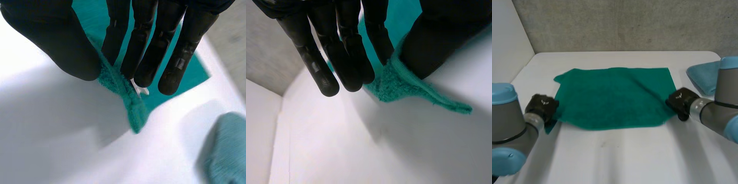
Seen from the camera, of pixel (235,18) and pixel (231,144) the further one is pixel (235,18).
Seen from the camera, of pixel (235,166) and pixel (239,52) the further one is pixel (239,52).
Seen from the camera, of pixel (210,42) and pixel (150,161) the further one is pixel (210,42).
